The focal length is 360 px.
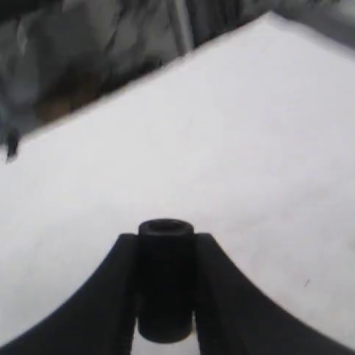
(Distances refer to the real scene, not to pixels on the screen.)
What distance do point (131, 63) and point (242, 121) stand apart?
5.338ft

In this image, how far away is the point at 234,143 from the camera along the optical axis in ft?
1.379

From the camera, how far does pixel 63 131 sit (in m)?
0.559

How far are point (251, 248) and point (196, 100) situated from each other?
0.252 metres

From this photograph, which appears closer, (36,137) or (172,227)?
(172,227)

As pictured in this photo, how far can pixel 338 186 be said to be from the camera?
338mm

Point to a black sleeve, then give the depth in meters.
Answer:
(165, 273), 0.105 meters

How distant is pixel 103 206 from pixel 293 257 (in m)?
0.213

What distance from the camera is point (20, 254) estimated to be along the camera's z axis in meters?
0.402

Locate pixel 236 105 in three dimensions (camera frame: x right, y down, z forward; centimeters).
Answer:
(7.7, -9.4, 46.8)

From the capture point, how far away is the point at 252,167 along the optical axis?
0.386 meters

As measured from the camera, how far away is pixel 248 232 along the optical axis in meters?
0.334

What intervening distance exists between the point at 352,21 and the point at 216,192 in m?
0.340

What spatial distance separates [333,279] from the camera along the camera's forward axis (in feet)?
0.933

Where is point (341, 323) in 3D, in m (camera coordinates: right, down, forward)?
(0.114, 0.101, 0.263)

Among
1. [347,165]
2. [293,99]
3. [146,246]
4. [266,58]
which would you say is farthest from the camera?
[266,58]

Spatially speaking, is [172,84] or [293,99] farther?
[172,84]

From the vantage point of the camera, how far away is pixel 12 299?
36.2cm
